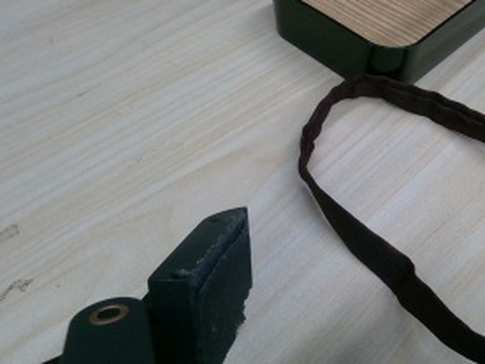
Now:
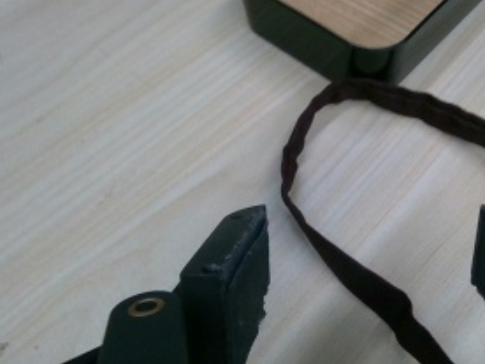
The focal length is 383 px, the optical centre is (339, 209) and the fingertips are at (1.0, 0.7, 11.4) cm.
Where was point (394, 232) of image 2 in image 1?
[400, 210]
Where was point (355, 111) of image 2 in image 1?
[369, 107]
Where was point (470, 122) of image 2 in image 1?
[474, 119]
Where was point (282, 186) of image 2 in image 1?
[300, 161]
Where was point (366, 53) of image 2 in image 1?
[383, 54]
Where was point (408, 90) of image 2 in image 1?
[419, 88]
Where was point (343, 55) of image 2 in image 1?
[362, 54]
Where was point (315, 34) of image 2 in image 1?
[337, 37]
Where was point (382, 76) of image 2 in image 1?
[396, 76]
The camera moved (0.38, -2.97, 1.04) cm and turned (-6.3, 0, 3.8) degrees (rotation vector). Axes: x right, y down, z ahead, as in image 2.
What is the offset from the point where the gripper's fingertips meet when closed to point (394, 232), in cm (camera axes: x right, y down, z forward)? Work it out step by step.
Match in image 1: (400, 210)
Lens distortion: small
Without the rotation = (400, 210) rotated by (6.3, 0, -3.8) degrees = (399, 164)
Shift in y = 164 - 232 = -68 px
Pixels from centre = 164 - 209 = -45 px
Depth = (focal length * move down - pixels from centre * move ahead) / shift = (383 * (-2.97) - (-45) * 1.04) / (-68) = (-1137.51 - (-46.8)) / (-68) = -1090.71 / (-68) = 16.0 cm
Right of the camera = (x - centre x) * depth / focal length = (394 - 339) * 16.0 / 383 = 2.3 cm
Down from the camera = (y - centre y) * depth / focal length = (232 - 209) * 16.0 / 383 = 1.0 cm
From the fingertips = (right, down, depth) - fingertips = (2.3, 1.0, 16.0) - (1.0, 0.7, 11.4) = (1.3, 0.3, 4.6) cm
Between the fingers? no
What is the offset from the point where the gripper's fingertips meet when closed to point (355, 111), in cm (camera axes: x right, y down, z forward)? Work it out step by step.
Match in image 1: (369, 107)
Lens distortion: small
Without the rotation = (369, 107) rotated by (6.3, 0, -3.8) degrees = (362, 59)
Shift in y = 59 - 111 = -52 px
Pixels from centre = 59 - 209 = -150 px
Depth = (focal length * move down - pixels from centre * move ahead) / shift = (383 * (-2.97) - (-150) * 1.04) / (-52) = (-1137.51 - (-156)) / (-52) = -981.51 / (-52) = 18.9 cm
Right of the camera = (x - centre x) * depth / focal length = (355 - 339) * 18.9 / 383 = 0.8 cm
Down from the camera = (y - centre y) * depth / focal length = (111 - 209) * 18.9 / 383 = -4.8 cm
From the fingertips = (right, down, depth) - fingertips = (0.8, -4.8, 18.9) - (1.0, 0.7, 11.4) = (-0.2, -5.5, 7.5) cm
Between the fingers? no
